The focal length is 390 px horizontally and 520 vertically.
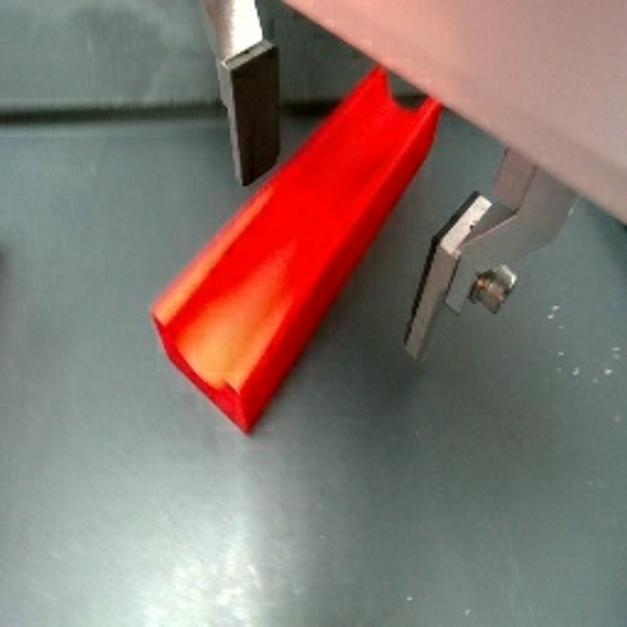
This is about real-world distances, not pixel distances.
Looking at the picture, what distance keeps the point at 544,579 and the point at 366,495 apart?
0.178 feet

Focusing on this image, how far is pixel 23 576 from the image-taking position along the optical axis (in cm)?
10.8

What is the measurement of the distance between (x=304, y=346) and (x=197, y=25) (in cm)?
14.4

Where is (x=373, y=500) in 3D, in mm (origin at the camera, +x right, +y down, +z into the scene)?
(21, 44, 121)

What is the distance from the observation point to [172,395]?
5.33 inches

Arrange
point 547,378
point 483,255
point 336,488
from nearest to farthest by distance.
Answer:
point 483,255 < point 336,488 < point 547,378

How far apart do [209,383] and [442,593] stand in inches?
3.33

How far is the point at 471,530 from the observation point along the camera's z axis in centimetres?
11.7

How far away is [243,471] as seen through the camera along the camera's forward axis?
0.12 meters

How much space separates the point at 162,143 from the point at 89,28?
56 mm

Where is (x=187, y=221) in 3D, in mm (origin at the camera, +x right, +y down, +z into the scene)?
(-54, -32, 175)

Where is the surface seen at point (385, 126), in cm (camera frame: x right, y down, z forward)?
(4.0, -7.2, 19.3)

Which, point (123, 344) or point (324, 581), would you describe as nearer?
point (324, 581)

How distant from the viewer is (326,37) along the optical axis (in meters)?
0.20

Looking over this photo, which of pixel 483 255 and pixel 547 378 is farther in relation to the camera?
pixel 547 378

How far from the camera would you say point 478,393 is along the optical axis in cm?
13.9

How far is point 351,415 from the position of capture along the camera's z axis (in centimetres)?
13.4

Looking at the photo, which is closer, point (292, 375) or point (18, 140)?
point (292, 375)

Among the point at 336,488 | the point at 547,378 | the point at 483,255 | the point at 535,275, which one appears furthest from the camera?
the point at 535,275

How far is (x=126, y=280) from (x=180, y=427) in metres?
0.06

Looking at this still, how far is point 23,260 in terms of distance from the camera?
0.16 m

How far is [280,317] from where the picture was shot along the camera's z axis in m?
0.12

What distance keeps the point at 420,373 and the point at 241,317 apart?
0.221 feet
